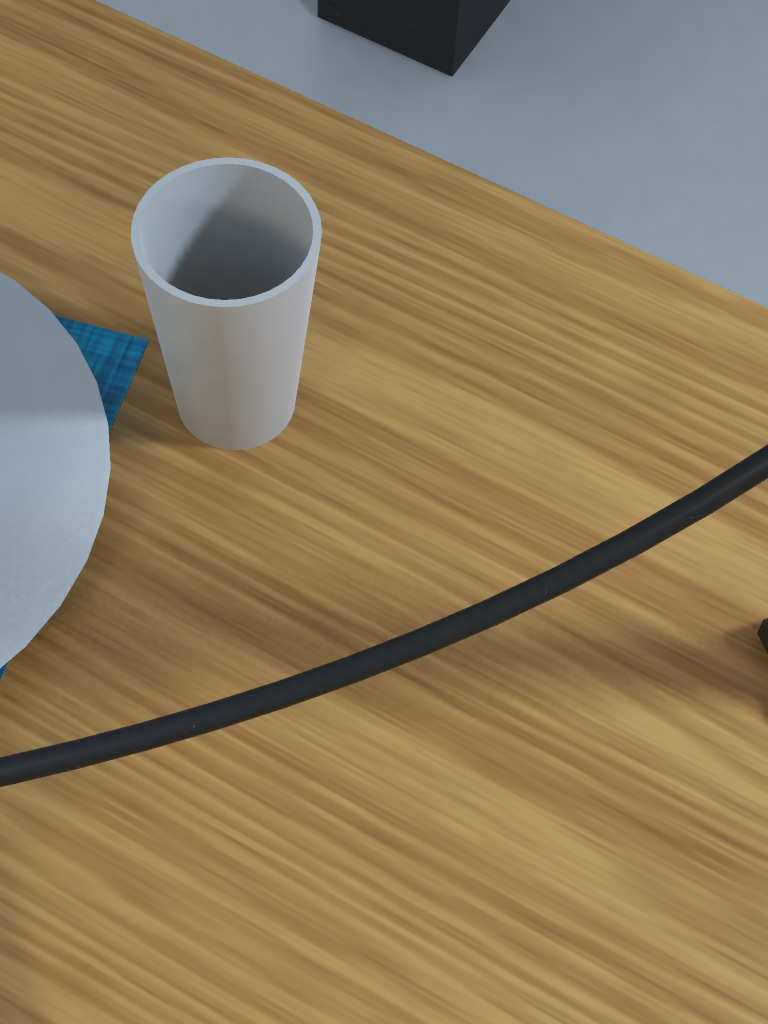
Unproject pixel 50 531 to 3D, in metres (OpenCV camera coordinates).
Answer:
(-0.122, 0.007, 0.703)

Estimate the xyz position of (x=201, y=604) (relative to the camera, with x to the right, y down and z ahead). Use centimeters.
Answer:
(-6.7, 3.4, 70.5)

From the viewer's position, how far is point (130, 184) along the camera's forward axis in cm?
80.6

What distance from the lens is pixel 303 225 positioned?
67.8 cm

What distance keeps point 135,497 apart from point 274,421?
6.0 centimetres

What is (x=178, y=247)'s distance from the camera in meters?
0.70

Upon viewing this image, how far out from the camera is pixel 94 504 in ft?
2.31

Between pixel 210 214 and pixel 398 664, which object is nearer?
pixel 398 664

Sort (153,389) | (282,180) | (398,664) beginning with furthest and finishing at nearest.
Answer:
(153,389) > (282,180) > (398,664)

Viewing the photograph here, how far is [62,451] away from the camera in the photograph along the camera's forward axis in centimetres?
72.1

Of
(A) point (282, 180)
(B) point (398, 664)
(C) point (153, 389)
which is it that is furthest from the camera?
(C) point (153, 389)

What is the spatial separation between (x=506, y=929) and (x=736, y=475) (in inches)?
8.33

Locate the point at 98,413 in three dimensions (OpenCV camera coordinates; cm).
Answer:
(-10.8, -3.7, 72.5)

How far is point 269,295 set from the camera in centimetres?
64.8

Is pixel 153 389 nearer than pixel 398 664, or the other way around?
pixel 398 664

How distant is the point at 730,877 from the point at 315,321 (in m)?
0.28

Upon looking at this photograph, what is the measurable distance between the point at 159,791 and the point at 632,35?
1.41 metres

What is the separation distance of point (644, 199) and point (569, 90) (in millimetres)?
150

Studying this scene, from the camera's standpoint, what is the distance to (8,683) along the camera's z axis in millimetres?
687

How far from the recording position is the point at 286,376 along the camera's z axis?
2.320 feet

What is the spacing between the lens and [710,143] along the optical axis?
184.8 cm

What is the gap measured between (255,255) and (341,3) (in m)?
1.23
